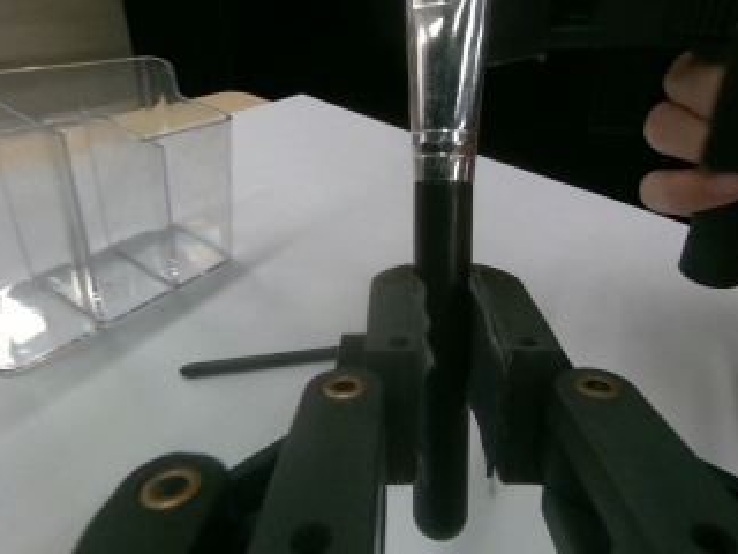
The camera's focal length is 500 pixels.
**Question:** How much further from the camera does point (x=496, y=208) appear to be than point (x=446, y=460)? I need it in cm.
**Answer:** Approximately 32.0cm.

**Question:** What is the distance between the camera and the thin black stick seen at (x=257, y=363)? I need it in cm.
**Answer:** Approximately 23.4cm.

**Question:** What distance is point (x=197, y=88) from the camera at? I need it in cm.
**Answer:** Approximately 124.0cm.

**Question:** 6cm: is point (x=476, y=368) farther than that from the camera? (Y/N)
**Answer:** Y.

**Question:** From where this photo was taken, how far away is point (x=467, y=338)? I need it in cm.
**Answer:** Approximately 8.9cm.

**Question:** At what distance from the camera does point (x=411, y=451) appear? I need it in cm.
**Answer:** Approximately 7.2cm.

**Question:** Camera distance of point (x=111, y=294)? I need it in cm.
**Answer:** Approximately 23.6cm.

